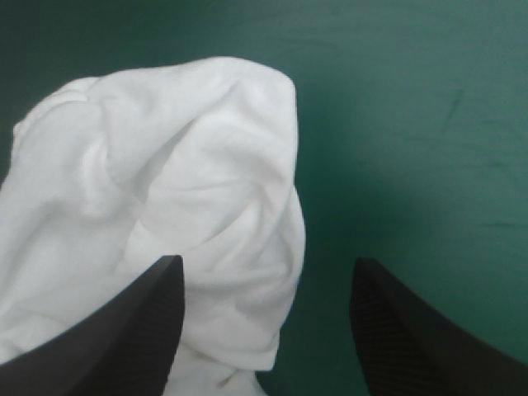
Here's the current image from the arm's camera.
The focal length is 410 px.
Along the gripper's pointing direction, the T-shirt near (x=190, y=190) lies ahead of the fingertips by 1.8cm.
In this image, the T-shirt near (x=190, y=190) sits on the gripper's left.
The up/down move of the end effector in its own frame that lines it up with the T-shirt near (x=190, y=190) is 2.4cm up.
